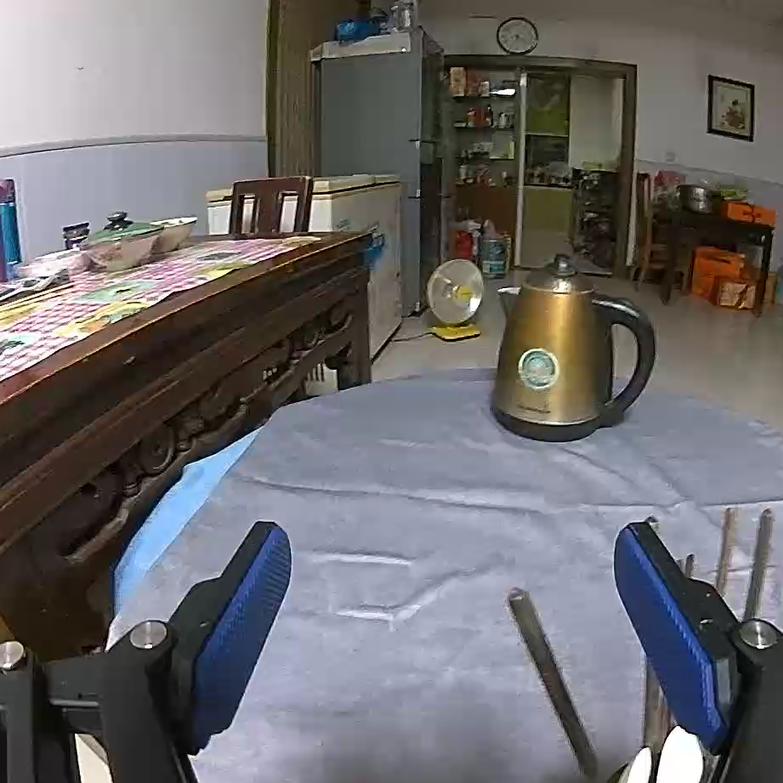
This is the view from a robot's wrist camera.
Question: Width across the bronze electric kettle, please.
(a) 0.20 m (b) 0.37 m
Answer: a

Question: The carved wooden sideboard or the bronze electric kettle, farther from camera?
(a) the bronze electric kettle (b) the carved wooden sideboard
Answer: a

Question: distance camera the grey-clothed round table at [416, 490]
(a) 0.26 m (b) 0.56 m (c) 0.12 m
Answer: b

